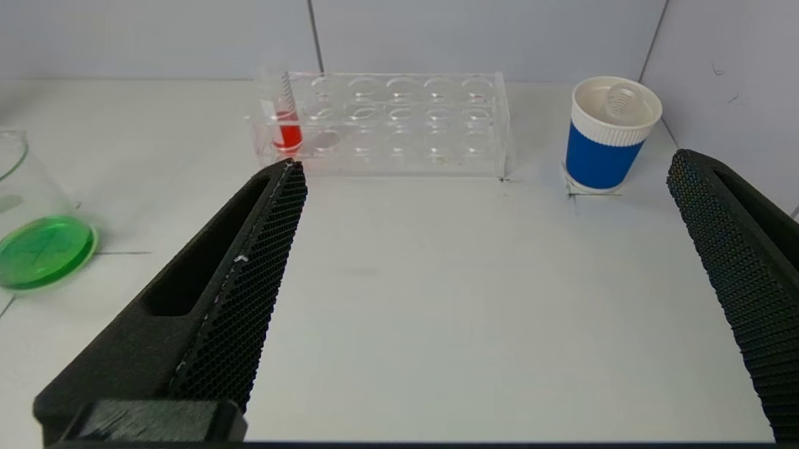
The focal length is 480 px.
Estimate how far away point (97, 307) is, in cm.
36.9
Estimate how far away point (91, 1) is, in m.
0.519
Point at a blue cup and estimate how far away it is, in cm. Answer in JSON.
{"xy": [609, 132], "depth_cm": 40.2}
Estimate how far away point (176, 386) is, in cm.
6.7
